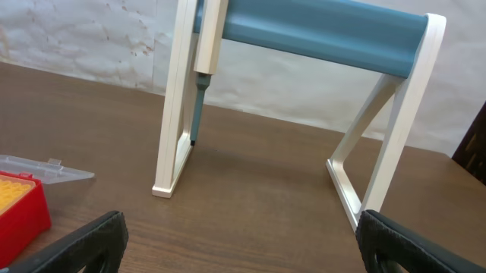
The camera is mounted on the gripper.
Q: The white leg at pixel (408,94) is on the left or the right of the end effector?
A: right
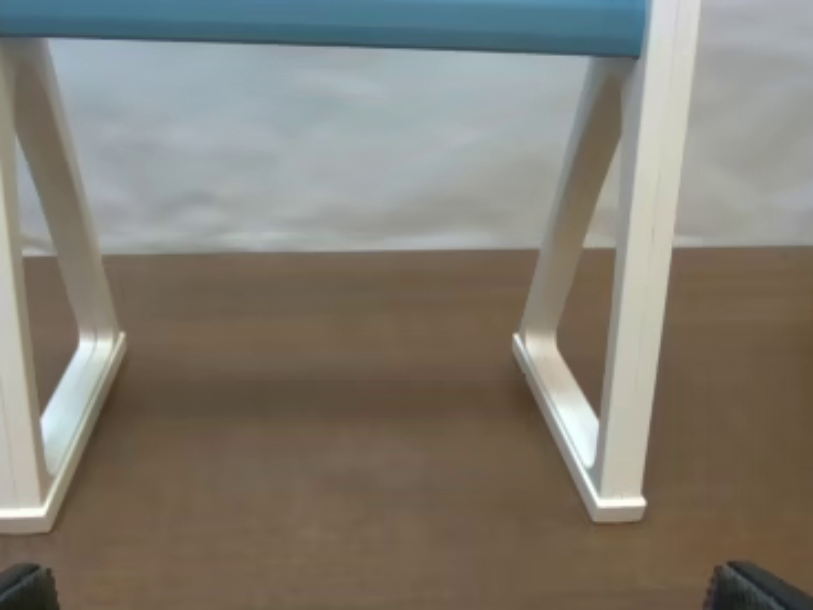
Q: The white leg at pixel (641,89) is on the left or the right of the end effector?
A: right
